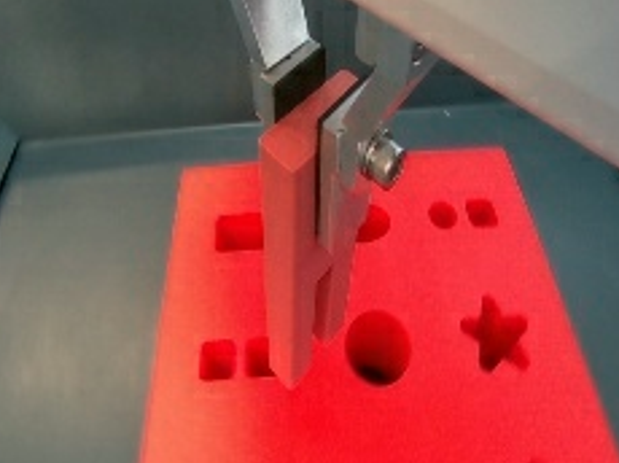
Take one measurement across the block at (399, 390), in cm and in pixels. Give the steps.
Real size ≈ 22.7 cm
Edge pixels: (152, 390), (593, 390)
Size in the image = 593 - 152 = 441 px
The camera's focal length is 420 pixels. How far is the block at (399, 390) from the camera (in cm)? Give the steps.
Distance from the camera = focal length · real size / size in the image = 420 · 22.7 / 441 = 21.6 cm
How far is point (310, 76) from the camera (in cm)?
12.9
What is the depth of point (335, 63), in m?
0.370
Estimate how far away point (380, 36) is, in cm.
9.7
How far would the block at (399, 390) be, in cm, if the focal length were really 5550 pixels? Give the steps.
Distance from the camera = focal length · real size / size in the image = 5550 · 22.7 / 441 = 285.7 cm
